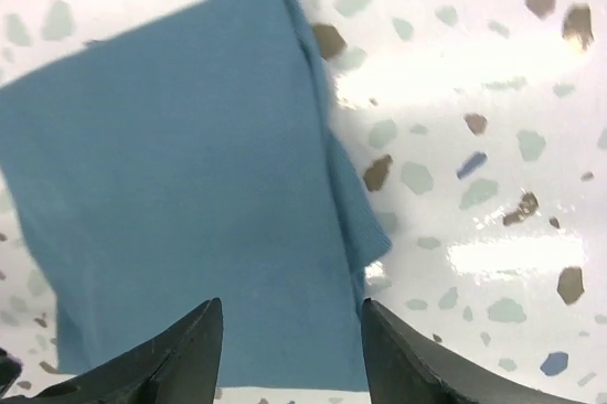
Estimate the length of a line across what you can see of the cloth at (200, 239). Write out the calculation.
Physical size ≈ 21.0 cm
Edges: (124, 33), (254, 385)
Apparent size = √((254 − 124)² + (385 − 33)²) = 375 px
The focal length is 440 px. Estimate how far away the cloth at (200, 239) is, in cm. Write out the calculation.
Distance from the camera = focal length × physical size ÷ apparent size = 440 × 21.0 ÷ 375 = 24.6 cm
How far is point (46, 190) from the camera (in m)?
0.25
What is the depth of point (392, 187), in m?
0.23
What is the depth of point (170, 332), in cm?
11.1
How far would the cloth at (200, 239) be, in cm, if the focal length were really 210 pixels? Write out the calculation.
Distance from the camera = focal length × physical size ÷ apparent size = 210 × 21.0 ÷ 375 = 11.8 cm
